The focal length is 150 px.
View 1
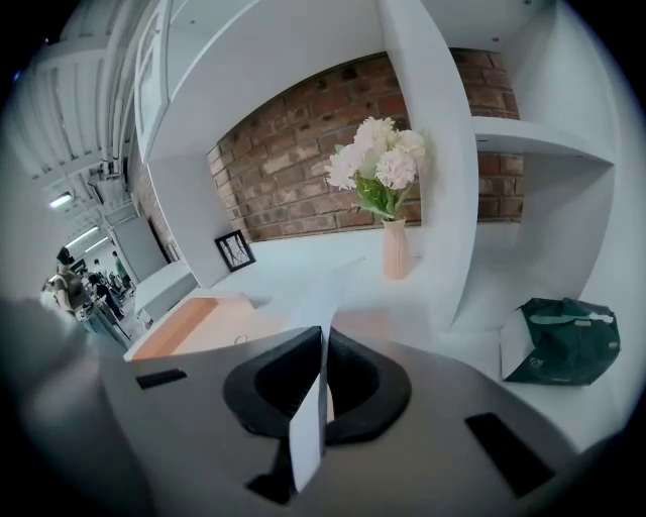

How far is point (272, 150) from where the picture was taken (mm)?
446 millimetres
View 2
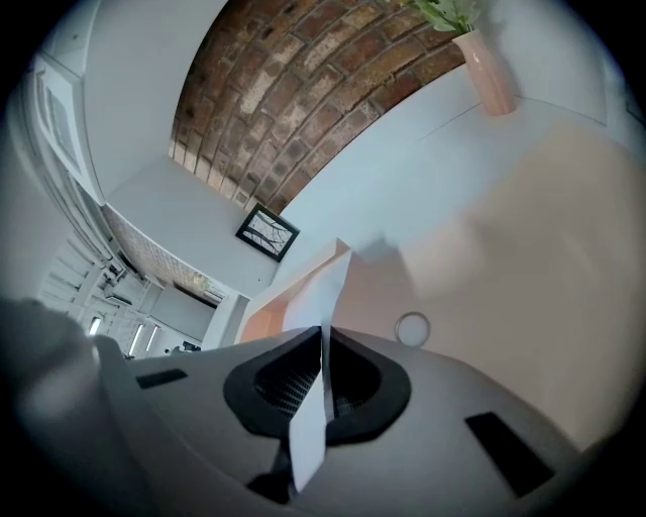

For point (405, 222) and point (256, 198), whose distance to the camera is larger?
point (256, 198)
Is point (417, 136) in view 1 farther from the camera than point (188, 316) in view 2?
no
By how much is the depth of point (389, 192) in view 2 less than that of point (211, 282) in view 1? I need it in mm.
287 millimetres
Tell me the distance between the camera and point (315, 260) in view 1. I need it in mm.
497 millimetres
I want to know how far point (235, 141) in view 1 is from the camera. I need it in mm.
471 millimetres
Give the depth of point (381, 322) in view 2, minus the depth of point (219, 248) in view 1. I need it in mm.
-419 millimetres
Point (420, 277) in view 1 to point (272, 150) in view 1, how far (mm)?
575 millimetres
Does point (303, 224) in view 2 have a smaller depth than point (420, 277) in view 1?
no
